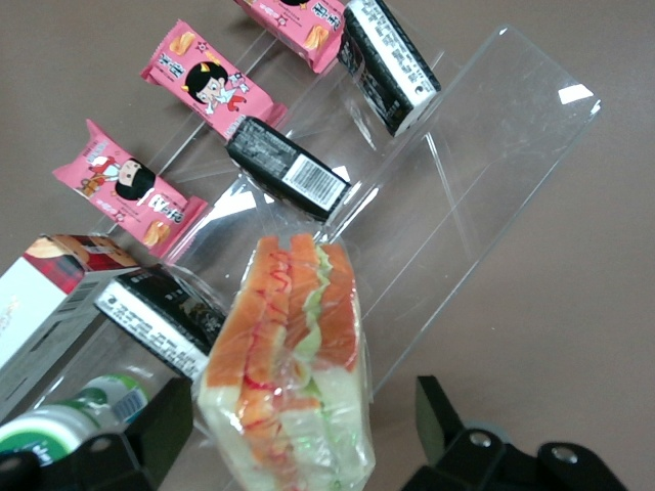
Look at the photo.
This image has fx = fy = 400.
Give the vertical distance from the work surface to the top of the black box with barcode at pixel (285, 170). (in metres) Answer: 0.143 meters
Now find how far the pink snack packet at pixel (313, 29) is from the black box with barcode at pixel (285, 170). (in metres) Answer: 0.153 meters
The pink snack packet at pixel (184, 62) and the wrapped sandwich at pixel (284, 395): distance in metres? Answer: 0.285 meters
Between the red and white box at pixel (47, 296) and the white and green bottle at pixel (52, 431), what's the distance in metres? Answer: 0.096 meters
